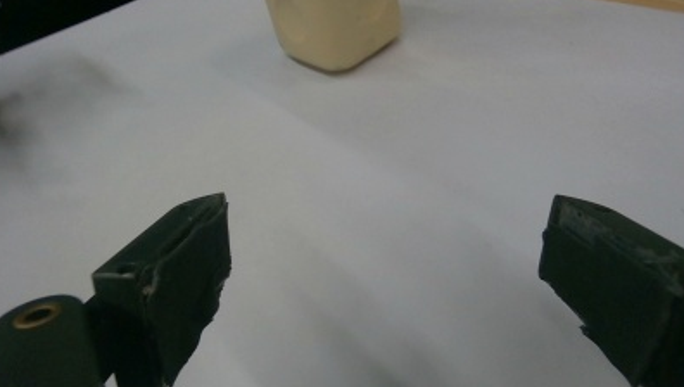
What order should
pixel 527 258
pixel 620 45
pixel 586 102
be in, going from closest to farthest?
pixel 527 258, pixel 586 102, pixel 620 45

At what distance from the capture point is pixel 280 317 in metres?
0.165

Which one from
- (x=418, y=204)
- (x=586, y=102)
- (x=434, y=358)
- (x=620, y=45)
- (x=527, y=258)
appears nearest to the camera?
(x=434, y=358)

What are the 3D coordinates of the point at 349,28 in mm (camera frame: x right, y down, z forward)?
(6, -114, 260)

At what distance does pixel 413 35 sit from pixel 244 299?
0.248 m

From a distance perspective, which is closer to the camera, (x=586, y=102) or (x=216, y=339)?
(x=216, y=339)

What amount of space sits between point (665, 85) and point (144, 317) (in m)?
0.287

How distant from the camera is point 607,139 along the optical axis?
19.9 centimetres

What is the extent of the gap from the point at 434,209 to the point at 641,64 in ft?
0.581

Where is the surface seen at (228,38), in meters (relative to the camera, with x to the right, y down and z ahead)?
(-0.109, -0.150, 0.363)

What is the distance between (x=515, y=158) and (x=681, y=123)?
0.090 m

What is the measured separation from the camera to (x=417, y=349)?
146 millimetres

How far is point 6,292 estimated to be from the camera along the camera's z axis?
7.91 inches

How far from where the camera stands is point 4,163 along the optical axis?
0.936 ft

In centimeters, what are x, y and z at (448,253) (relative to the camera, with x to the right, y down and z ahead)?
(4.9, 2.7, 17.1)

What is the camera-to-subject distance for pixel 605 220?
74 millimetres

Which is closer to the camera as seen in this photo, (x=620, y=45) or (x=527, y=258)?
(x=527, y=258)

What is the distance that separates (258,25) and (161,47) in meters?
0.100

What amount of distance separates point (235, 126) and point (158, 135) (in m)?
0.060

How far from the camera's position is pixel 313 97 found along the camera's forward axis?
27.3 centimetres

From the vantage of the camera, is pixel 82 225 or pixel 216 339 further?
pixel 82 225

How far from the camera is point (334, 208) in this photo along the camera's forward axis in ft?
0.658

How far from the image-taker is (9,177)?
0.273 m
